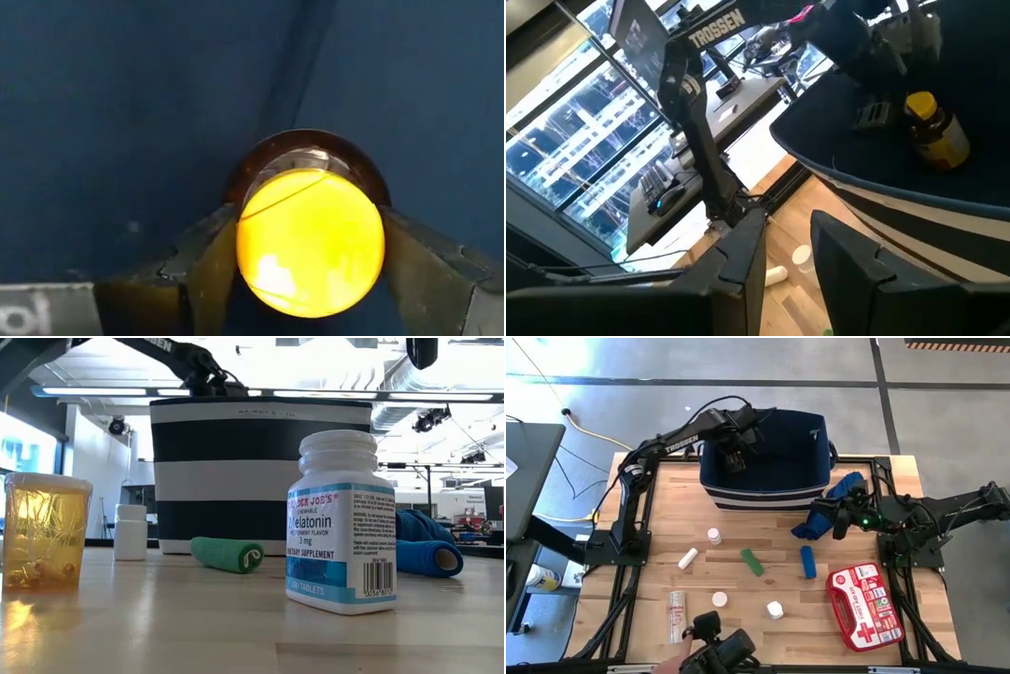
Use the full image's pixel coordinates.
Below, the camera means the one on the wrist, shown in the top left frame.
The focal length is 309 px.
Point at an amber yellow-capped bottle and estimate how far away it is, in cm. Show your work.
Pixel: (311, 242)
Edge pixels: (244, 280), (366, 196)
Size in pixels = sqrt((366 - 244)**2 + (280 - 196)**2) = 148 px
Real size ~ 4.5 cm
Depth = focal length * real size / size in pixels = 309 * 4.5 / 148 = 9.4 cm
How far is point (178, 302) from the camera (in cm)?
6.1
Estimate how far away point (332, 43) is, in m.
0.17
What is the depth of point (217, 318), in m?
0.09
